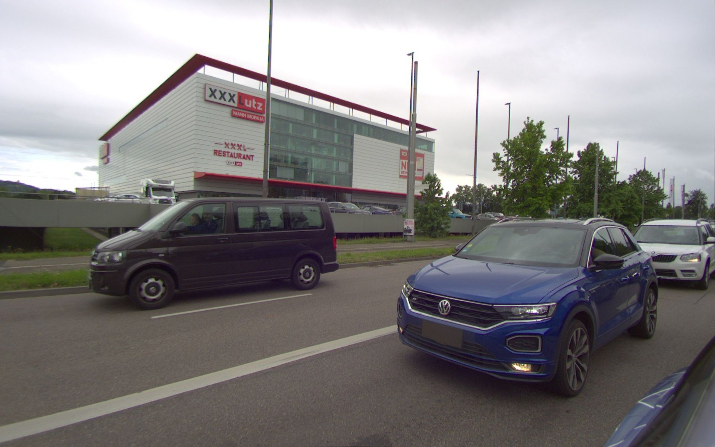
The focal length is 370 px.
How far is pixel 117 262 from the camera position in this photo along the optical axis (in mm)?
6009

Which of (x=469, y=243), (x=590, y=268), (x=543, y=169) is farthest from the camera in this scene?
(x=543, y=169)

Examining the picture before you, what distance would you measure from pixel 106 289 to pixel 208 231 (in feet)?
6.23

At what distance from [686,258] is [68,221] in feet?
78.8

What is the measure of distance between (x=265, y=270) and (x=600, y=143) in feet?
148

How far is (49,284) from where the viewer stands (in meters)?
7.50

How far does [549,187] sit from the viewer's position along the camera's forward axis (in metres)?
32.5

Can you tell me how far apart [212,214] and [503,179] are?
30.8 m

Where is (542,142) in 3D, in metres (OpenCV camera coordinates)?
(18.10, -7.01, 35.23)

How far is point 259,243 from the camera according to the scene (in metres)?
7.36

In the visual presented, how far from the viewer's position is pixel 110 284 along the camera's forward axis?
6.00m

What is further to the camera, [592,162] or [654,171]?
[654,171]

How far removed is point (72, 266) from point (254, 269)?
4.47 m

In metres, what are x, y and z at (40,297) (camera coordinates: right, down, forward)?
(-5.94, 1.42, 7.02)

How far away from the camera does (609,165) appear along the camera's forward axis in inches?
1631

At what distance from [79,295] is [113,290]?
1928 millimetres

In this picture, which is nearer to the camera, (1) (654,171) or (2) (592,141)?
(2) (592,141)

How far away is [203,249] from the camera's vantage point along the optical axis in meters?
6.74

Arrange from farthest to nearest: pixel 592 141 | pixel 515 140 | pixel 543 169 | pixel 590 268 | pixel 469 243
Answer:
pixel 592 141 → pixel 515 140 → pixel 543 169 → pixel 469 243 → pixel 590 268

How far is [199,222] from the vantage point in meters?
7.76

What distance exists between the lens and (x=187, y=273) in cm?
659

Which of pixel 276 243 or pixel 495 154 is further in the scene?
pixel 495 154

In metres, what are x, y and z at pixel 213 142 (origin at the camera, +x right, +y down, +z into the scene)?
(-26.84, -14.18, 71.40)
